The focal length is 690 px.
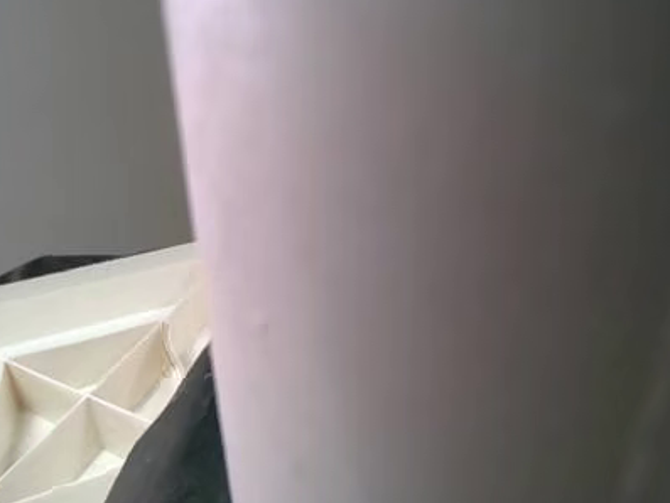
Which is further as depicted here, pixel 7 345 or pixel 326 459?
pixel 7 345

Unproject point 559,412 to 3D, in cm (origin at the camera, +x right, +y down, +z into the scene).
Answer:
(1.8, 1.3, 5.3)

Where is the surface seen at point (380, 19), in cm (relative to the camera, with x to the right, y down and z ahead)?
(0.3, -1.6, 4.8)

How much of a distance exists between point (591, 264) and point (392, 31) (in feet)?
0.071

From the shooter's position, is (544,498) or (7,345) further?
(7,345)

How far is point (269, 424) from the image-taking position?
63mm

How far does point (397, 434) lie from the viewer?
57mm

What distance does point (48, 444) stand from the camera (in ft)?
1.176

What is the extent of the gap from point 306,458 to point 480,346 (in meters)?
0.020

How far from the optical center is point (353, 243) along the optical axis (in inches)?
2.11

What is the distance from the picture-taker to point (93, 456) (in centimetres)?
36.4

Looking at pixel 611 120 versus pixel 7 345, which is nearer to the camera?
pixel 611 120

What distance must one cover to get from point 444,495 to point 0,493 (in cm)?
32.7

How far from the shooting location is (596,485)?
0.055m

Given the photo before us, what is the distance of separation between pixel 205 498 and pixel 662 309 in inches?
1.80

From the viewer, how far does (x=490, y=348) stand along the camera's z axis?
0.052 meters

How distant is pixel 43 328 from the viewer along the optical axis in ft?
1.682

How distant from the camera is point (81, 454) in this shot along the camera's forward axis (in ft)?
1.189

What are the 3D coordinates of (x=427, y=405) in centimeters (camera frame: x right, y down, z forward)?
(0.8, 1.2, 5.5)

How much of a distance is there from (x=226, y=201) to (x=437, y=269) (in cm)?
2.1
